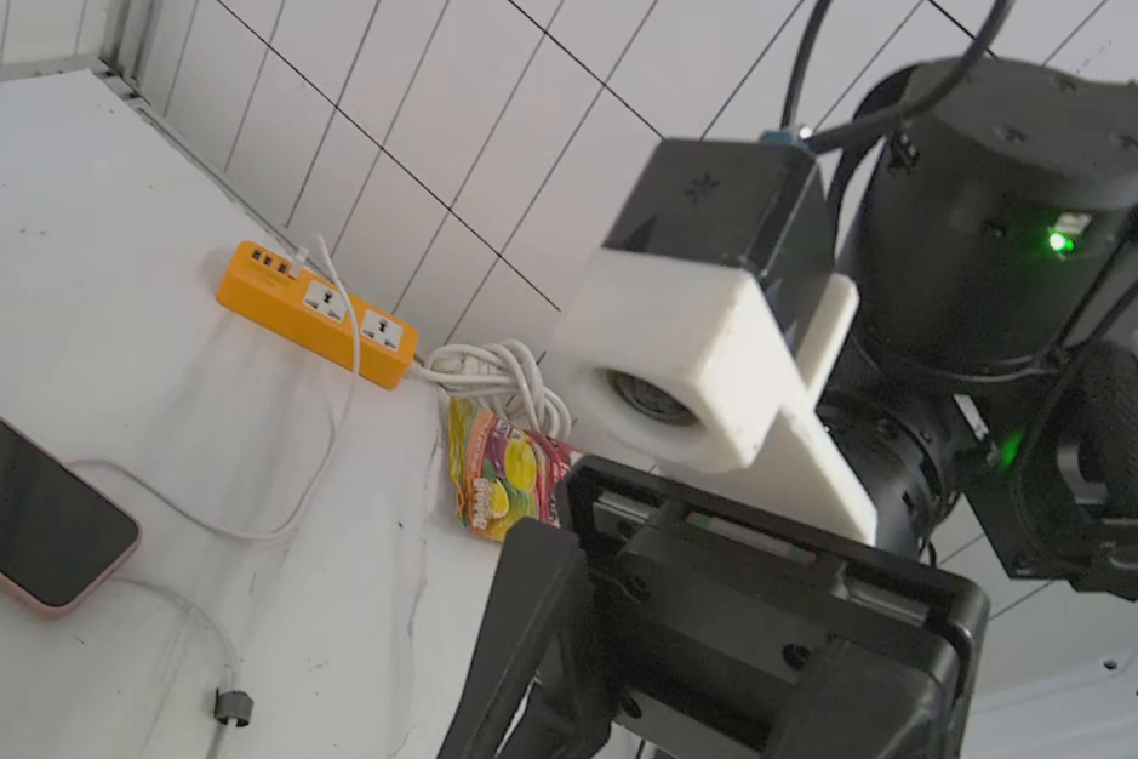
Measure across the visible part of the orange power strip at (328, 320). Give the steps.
Physical span ≈ 15.5 cm
Edge pixels: (227, 268), (411, 362)
Apparent span = √((411 - 227)² + (362 - 268)²) = 207 px
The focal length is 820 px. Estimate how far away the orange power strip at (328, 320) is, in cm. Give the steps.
Depth = focal length · physical span / apparent span = 820 · 15.5 / 207 = 61.4 cm
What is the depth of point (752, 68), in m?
0.579
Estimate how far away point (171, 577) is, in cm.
47.6
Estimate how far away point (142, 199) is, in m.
0.656
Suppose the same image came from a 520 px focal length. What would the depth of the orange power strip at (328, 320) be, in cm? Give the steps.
Depth = focal length · physical span / apparent span = 520 · 15.5 / 207 = 38.9 cm
